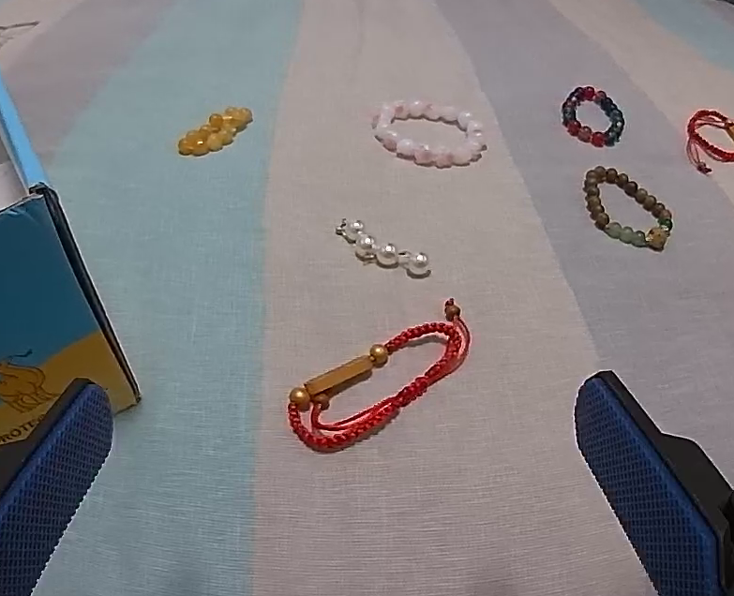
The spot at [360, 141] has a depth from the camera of 354 mm.
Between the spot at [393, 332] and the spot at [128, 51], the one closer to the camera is the spot at [393, 332].
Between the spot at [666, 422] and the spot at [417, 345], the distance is 116 mm.
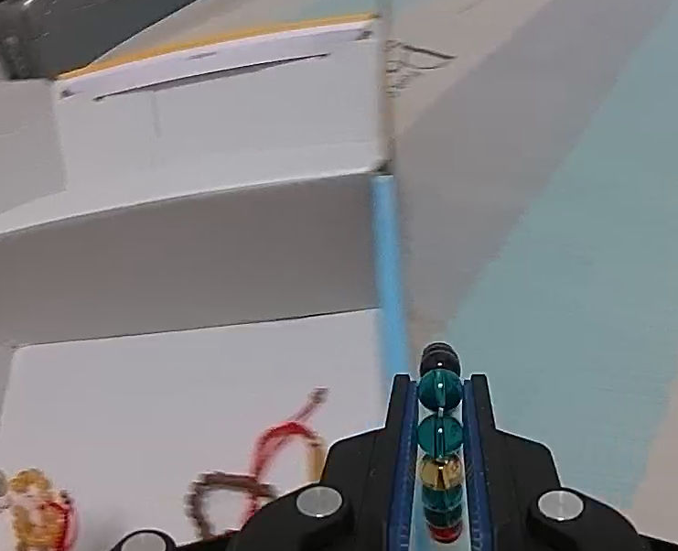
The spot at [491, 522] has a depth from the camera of 75 mm.
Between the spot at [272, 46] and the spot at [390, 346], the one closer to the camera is the spot at [390, 346].
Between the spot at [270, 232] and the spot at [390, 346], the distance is 123 mm.
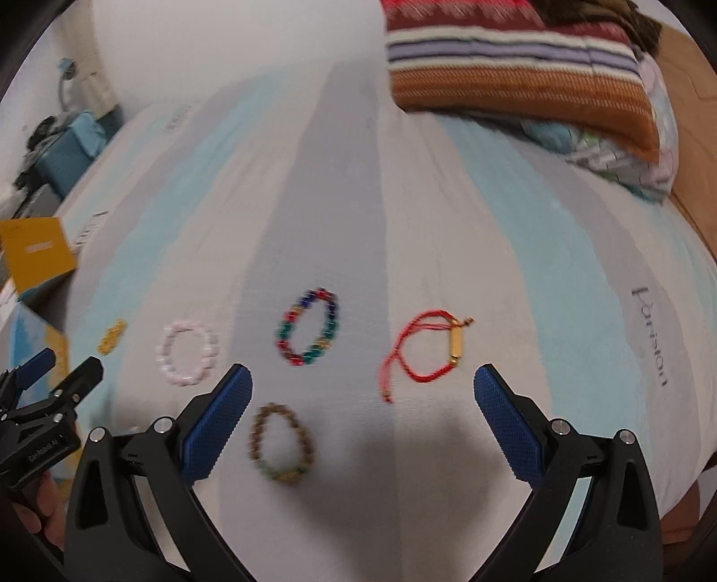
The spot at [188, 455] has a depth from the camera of 55 mm.
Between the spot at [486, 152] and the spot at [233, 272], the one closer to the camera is the spot at [233, 272].
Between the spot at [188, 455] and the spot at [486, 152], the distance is 562 mm.
